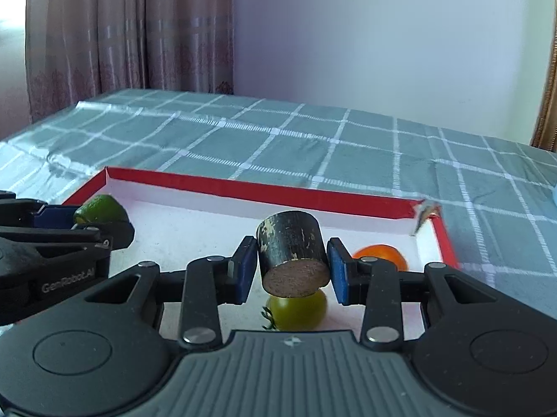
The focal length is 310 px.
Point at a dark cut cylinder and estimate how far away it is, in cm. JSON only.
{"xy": [291, 248], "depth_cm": 12.1}
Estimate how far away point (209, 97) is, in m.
0.63
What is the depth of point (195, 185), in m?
0.28
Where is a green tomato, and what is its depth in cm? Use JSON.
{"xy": [286, 313], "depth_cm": 16.6}
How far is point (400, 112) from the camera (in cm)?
102.9
